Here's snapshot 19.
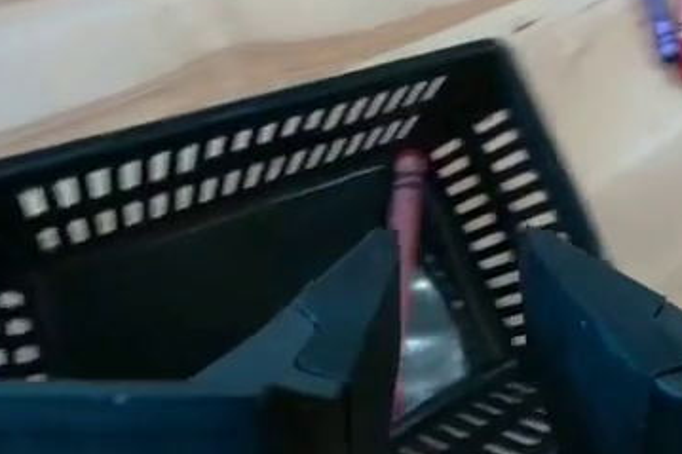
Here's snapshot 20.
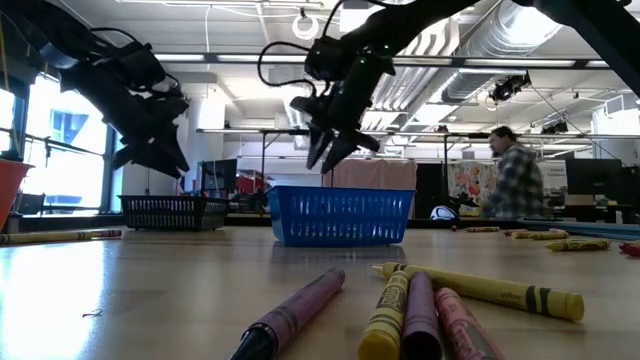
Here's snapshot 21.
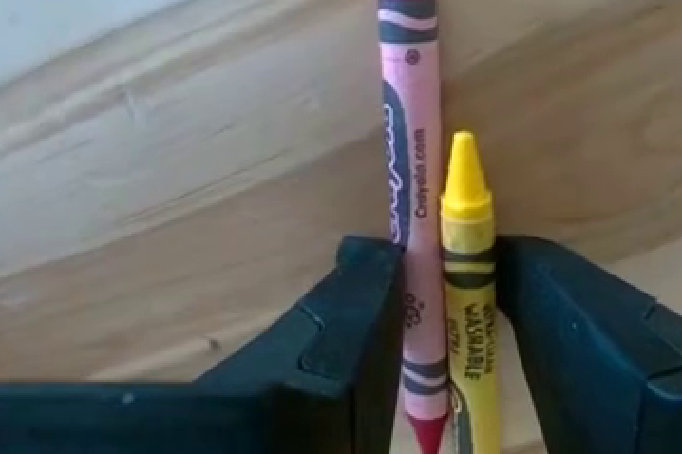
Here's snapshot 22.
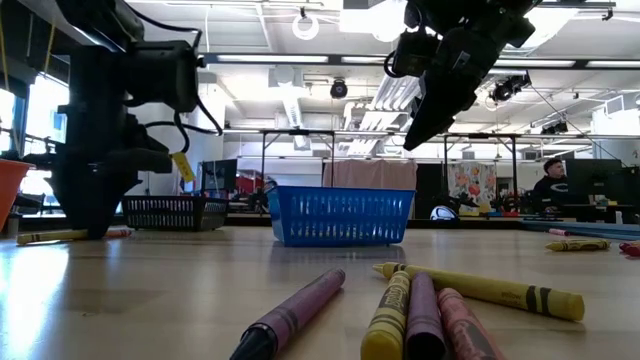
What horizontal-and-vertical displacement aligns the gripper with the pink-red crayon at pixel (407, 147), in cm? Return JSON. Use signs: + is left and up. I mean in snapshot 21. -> {"left_cm": 1.0, "up_cm": 2.5}
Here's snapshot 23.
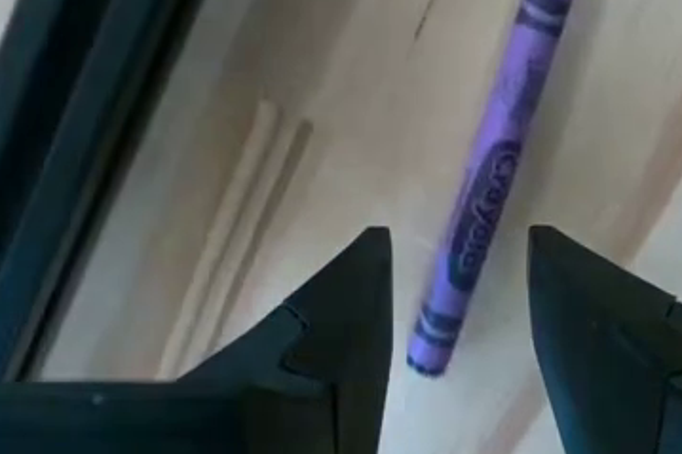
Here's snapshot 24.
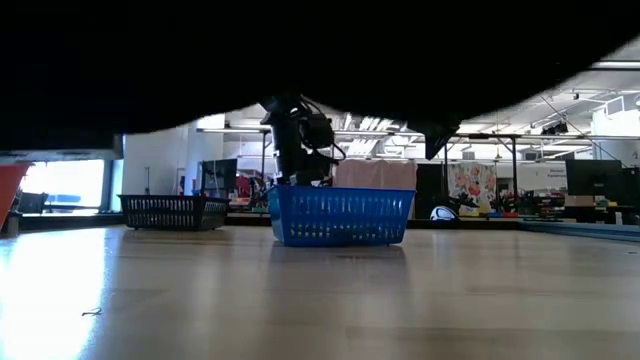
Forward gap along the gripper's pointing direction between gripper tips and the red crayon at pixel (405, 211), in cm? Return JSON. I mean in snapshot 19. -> {"estimate_cm": 9.2}
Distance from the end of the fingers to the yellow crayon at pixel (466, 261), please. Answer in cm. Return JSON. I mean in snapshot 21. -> {"estimate_cm": 1.7}
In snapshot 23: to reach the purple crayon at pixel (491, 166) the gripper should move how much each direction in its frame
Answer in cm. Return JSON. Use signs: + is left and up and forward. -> {"left_cm": -0.5, "up_cm": 1.4, "forward_cm": 0.9}
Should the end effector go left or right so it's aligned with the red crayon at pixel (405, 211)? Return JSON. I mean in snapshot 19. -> {"estimate": "left"}
